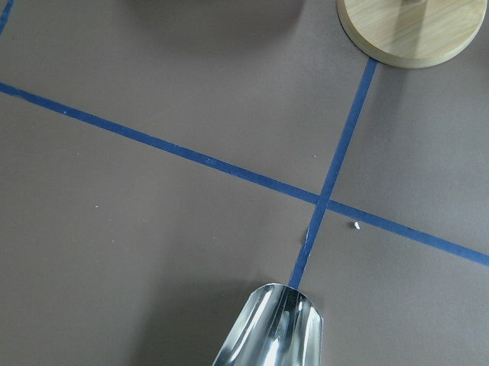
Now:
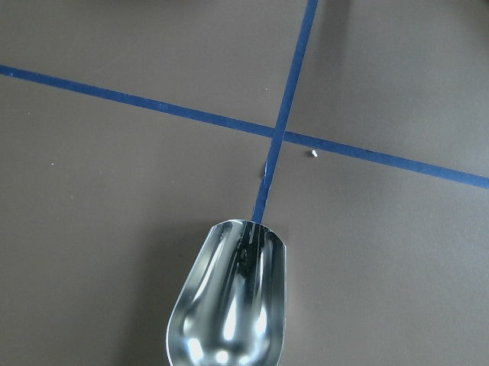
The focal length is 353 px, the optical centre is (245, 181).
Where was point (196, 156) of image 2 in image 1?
[240, 215]
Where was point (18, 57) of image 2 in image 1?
[73, 96]
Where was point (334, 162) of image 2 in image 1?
[375, 235]
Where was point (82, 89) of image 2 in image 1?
[134, 135]
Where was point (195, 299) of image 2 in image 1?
[229, 362]
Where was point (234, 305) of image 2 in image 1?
out of view
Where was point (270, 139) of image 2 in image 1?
[314, 206]
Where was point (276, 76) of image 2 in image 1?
[325, 144]
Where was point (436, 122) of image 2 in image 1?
[479, 207]
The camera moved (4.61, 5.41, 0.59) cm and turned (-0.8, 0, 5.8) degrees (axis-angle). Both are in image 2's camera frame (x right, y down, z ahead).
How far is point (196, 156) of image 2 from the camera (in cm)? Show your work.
Same point in image 1: (240, 215)
Lens distortion: small
Without the rotation = (240, 215) rotated by (0.8, 0, -5.8) degrees = (243, 210)
Parallax in y = 210 - 156 = 54 px
Pixels from centre = 210 - 181 = 29 px
Depth = (focal length * move down - pixels from centre * move ahead) / parallax = (353 * 5.41 - 29 * 0.59) / 54 = (1909.73 - 17.11) / 54 = 1892.62 / 54 = 35.0 cm
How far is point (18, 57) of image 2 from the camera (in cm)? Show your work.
Same point in image 1: (73, 96)
Lens distortion: small
Without the rotation = (73, 96) rotated by (0.8, 0, -5.8) degrees = (64, 109)
Parallax in y = 109 - 57 = 52 px
Pixels from centre = 109 - 181 = -72 px
Depth = (focal length * move down - pixels from centre * move ahead) / parallax = (353 * 5.41 - (-72) * 0.59) / 52 = (1909.73 - (-42.48)) / 52 = 1952.21 / 52 = 37.5 cm
